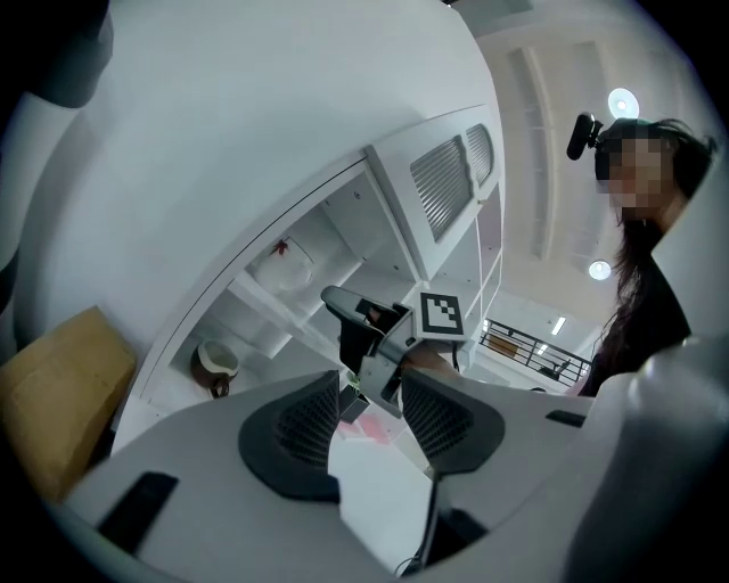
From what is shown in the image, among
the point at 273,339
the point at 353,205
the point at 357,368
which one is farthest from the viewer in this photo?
the point at 273,339

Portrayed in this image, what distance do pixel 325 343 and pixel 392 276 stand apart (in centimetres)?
23.4

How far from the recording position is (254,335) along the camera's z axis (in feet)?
1.402

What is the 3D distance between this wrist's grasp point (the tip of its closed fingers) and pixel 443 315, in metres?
0.112

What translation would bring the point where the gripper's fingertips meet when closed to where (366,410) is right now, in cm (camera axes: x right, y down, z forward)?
(-0.7, 62.3, 73.4)

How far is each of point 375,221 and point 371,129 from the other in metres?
0.160

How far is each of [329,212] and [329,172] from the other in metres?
0.225

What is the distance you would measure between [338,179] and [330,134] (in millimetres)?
68

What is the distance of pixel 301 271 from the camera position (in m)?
0.285

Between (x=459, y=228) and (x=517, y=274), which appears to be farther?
(x=517, y=274)

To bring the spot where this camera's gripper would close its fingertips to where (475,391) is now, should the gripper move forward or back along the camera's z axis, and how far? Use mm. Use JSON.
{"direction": "back", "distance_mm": 51}

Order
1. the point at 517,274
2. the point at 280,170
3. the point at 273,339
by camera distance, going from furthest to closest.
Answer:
1. the point at 517,274
2. the point at 273,339
3. the point at 280,170

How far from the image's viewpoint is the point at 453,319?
0.183 meters

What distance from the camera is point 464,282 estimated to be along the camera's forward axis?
76.9 cm

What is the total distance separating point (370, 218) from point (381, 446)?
89.1 cm

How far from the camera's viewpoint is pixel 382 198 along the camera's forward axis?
0.265 metres

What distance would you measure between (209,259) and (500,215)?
40.24 inches

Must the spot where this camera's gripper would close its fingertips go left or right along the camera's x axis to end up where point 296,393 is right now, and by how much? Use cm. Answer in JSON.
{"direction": "left", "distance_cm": 3.8}

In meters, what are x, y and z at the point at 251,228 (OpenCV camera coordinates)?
(-0.132, -0.071, 0.171)

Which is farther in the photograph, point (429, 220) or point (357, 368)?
point (429, 220)

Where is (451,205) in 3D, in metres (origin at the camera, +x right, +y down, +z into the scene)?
(0.211, -0.208, 0.374)

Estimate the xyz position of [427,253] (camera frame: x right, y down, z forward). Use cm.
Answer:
(13.3, -7.8, 35.4)

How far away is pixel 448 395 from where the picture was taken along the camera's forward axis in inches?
2.37

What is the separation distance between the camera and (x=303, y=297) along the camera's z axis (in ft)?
1.593

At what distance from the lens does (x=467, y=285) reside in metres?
0.754

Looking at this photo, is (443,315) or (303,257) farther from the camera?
(303,257)

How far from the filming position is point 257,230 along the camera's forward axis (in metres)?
0.175
